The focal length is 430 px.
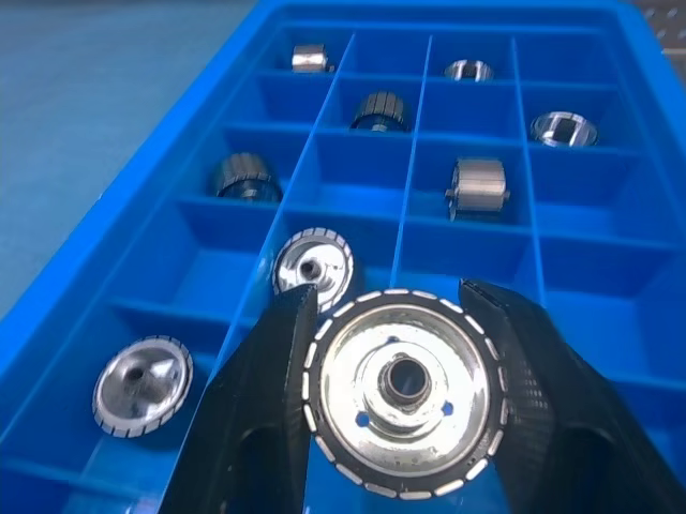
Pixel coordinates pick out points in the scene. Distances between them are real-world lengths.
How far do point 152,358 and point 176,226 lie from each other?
66 millimetres

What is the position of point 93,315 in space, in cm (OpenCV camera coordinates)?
(-9.0, 2.0, 15.0)

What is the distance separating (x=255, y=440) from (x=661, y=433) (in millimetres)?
144

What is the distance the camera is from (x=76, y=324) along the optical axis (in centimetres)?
14.4

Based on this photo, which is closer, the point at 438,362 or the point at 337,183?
the point at 438,362

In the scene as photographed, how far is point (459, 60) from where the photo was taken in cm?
26.4

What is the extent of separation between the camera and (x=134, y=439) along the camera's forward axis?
5.97 inches

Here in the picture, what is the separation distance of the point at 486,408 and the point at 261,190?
0.148 m

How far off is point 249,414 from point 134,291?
0.125 meters

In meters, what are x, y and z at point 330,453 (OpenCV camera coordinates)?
(-0.003, 0.036, 0.079)

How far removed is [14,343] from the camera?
0.410ft

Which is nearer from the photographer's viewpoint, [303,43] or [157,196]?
[157,196]

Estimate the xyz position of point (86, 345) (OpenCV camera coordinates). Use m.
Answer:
(-0.091, 0.030, 0.147)

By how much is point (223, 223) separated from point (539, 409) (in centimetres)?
15.7

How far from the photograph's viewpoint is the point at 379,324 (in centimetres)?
9.0

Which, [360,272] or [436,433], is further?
[360,272]

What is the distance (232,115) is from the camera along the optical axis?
22.6 centimetres

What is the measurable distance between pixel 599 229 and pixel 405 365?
15.9cm

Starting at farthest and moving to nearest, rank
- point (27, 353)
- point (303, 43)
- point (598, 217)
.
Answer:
point (303, 43), point (598, 217), point (27, 353)

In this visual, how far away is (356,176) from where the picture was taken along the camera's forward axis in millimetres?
222

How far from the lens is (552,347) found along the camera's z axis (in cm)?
7.2

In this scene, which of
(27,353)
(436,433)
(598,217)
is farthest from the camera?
(598,217)

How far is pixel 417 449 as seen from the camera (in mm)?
78
